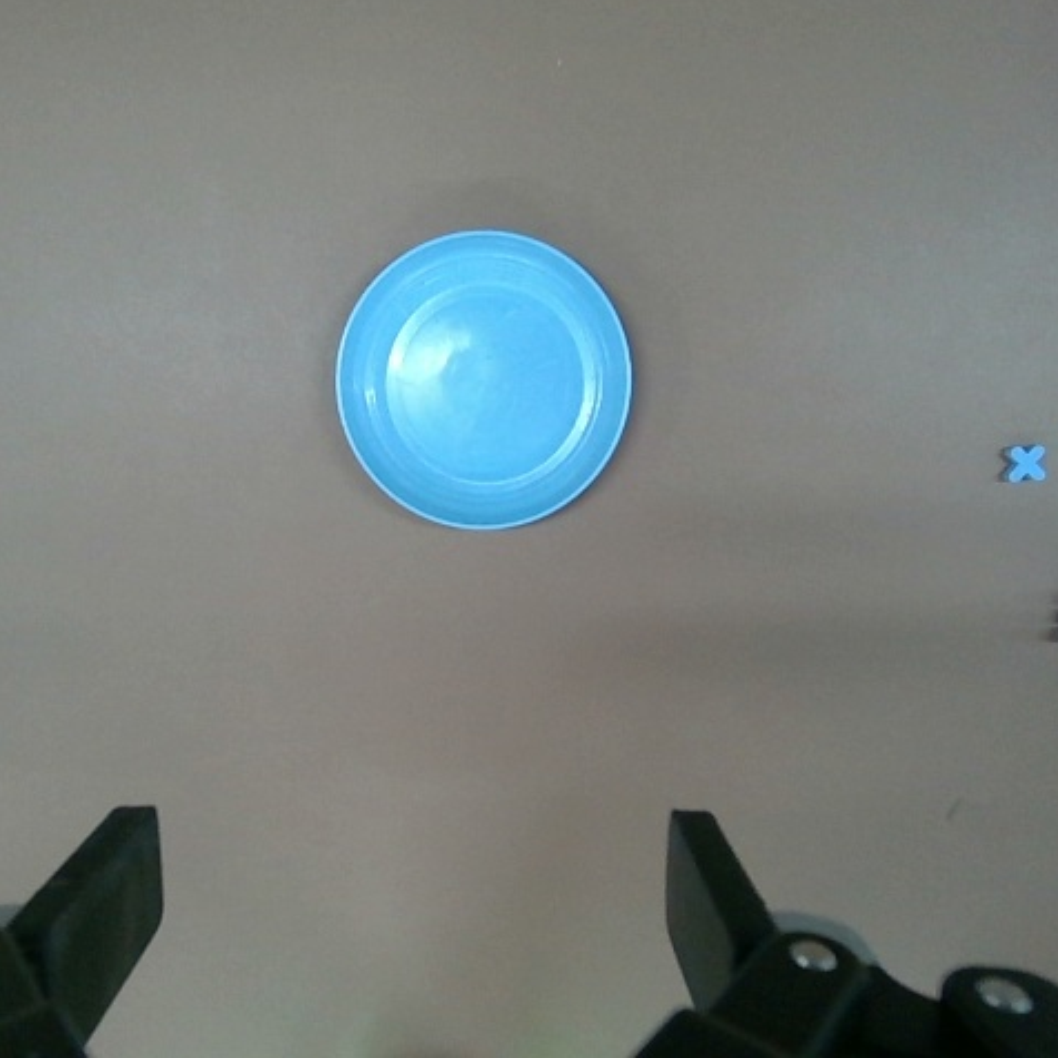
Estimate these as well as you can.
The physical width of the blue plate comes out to 19.9 cm.
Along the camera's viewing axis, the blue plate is 59.7 cm out.
